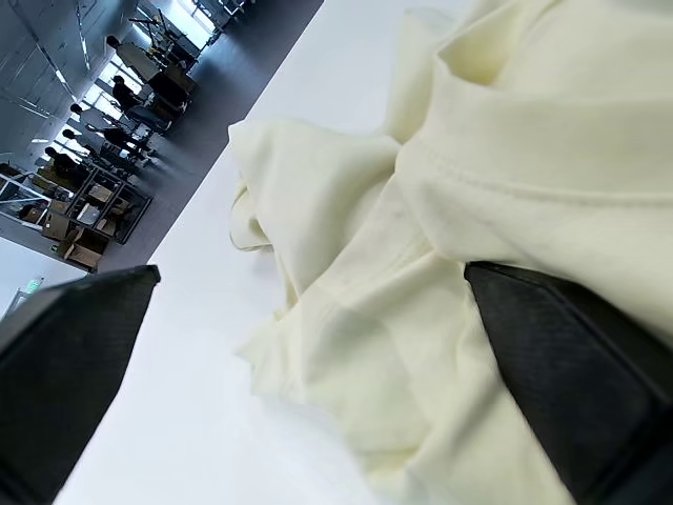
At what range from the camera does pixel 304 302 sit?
145mm

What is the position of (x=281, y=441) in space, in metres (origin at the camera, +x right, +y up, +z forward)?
(-0.024, -0.076, 0.140)

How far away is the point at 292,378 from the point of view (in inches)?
5.55

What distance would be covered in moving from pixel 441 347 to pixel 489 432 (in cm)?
2.6

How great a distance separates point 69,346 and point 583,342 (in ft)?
0.313

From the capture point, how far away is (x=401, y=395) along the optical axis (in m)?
0.102

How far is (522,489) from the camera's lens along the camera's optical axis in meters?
0.073

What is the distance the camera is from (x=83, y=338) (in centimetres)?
6.7

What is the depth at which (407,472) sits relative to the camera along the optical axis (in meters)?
0.089

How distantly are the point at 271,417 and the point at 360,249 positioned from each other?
9.6 cm

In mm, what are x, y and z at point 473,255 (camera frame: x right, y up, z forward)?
(34, 3, 79)

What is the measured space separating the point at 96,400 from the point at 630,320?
10.7 cm

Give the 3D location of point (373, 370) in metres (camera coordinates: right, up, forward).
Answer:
(0.013, -0.036, 0.113)

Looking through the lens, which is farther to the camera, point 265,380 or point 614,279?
point 265,380

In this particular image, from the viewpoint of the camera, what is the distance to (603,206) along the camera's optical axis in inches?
2.68

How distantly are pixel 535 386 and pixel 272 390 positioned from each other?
0.393ft

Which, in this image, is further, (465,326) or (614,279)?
(465,326)

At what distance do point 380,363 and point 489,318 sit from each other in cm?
4.8

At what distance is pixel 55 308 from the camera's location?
2.38 inches

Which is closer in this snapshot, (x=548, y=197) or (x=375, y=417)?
(x=548, y=197)

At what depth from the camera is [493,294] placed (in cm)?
7.2

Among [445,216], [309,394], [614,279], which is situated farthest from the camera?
[309,394]

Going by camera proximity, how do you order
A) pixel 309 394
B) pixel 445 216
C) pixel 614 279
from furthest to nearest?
1. pixel 309 394
2. pixel 445 216
3. pixel 614 279
